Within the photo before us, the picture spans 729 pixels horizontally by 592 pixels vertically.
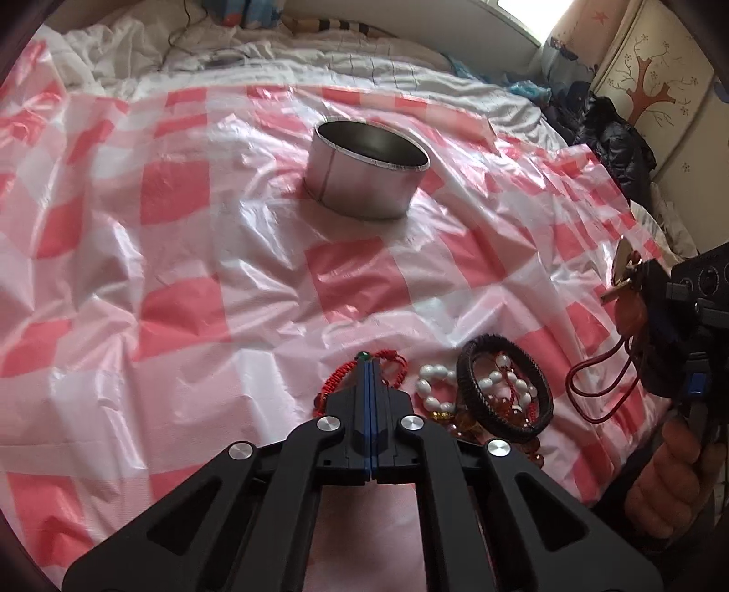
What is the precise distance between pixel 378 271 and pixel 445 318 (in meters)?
0.054

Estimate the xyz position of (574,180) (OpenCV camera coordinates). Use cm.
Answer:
(58.6, -32.2, 56.2)

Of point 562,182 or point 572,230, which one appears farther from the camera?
point 562,182

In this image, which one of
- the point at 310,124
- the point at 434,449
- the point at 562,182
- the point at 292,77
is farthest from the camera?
the point at 562,182

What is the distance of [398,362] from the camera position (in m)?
0.150

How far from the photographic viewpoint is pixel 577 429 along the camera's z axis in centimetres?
14.5

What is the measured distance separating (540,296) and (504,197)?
0.529 feet

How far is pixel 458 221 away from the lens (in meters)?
0.253

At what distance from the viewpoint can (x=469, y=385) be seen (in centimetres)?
13.1

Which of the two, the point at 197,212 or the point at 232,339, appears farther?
the point at 197,212

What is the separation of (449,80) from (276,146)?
685 millimetres

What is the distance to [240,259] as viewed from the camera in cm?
16.4

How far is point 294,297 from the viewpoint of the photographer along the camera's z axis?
0.164m

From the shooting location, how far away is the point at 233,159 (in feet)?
0.656

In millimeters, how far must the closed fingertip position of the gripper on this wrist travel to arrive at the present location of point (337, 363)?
14

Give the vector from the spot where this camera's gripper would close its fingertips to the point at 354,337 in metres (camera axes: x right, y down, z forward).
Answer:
(-0.004, -0.012, 0.022)

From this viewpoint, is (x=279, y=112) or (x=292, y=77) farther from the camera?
(x=292, y=77)

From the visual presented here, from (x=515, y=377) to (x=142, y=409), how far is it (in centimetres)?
21.1

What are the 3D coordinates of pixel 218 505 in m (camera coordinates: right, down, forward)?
(-0.033, 0.047, 0.044)

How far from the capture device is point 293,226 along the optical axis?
0.188 m

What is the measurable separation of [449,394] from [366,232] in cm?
12.7

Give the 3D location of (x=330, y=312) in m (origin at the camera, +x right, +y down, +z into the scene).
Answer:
(-0.018, 0.009, 0.164)

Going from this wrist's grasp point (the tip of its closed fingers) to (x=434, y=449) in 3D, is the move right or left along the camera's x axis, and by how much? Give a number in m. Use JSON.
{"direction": "right", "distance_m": 0.020}

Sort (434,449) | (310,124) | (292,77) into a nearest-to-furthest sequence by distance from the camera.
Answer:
(434,449) → (310,124) → (292,77)

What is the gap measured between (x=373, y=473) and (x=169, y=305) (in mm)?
140

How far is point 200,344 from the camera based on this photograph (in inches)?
4.89

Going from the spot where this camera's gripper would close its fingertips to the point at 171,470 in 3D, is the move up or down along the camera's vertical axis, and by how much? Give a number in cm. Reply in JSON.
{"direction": "down", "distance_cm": 3.9}
